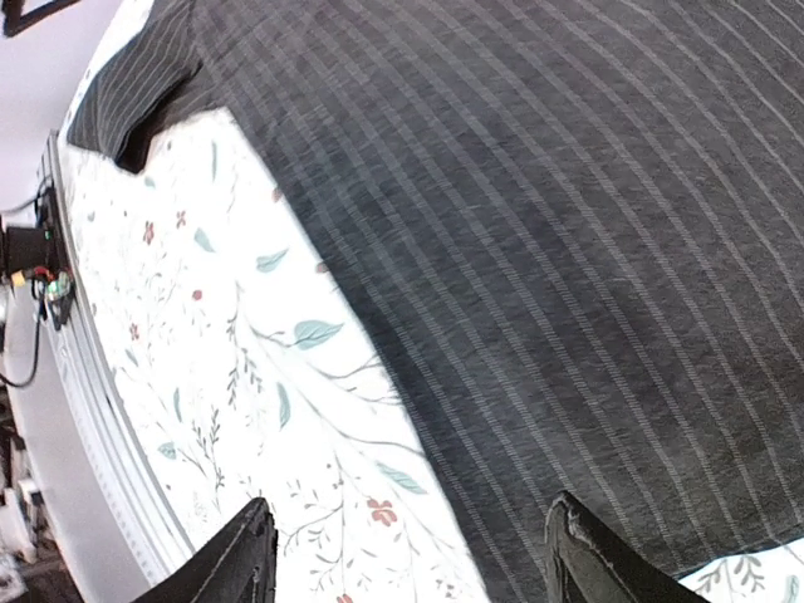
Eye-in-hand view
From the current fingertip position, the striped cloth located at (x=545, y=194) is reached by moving two inches to the right, two inches up and three inches forward.
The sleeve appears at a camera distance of ten inches.
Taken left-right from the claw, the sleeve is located seven inches to the left.
